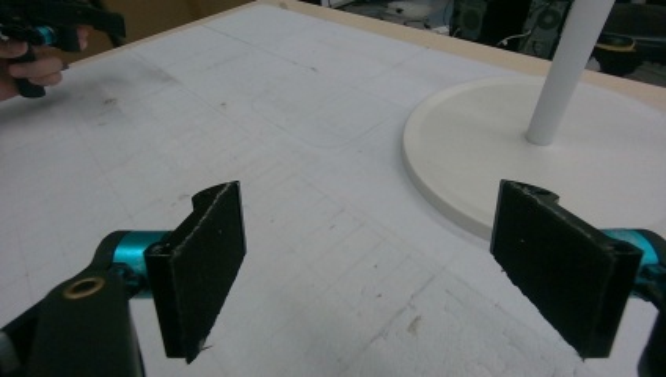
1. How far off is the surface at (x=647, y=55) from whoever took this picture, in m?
0.826 metres
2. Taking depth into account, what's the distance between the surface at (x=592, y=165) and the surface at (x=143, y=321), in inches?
12.2 inches
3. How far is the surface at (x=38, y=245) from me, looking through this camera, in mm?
254 millimetres
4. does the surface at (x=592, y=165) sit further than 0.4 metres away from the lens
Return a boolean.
False
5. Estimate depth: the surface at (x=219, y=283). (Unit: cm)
8.6 centimetres
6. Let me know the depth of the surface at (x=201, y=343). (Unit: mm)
76 millimetres
